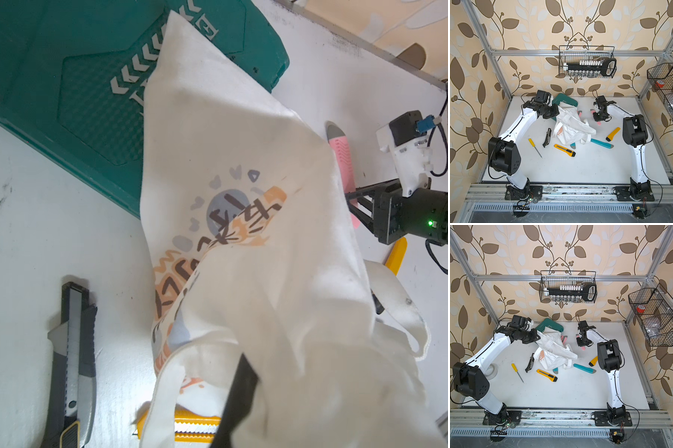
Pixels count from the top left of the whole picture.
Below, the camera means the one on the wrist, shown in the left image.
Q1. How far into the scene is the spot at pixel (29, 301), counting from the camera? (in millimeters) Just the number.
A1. 238

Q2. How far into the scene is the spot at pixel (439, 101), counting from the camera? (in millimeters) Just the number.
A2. 516

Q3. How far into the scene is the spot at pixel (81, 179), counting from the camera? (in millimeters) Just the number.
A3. 219

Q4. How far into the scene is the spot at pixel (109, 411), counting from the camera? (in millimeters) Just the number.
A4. 257

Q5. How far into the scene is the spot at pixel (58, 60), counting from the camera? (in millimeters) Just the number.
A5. 203

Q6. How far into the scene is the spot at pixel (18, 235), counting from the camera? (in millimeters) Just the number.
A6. 237

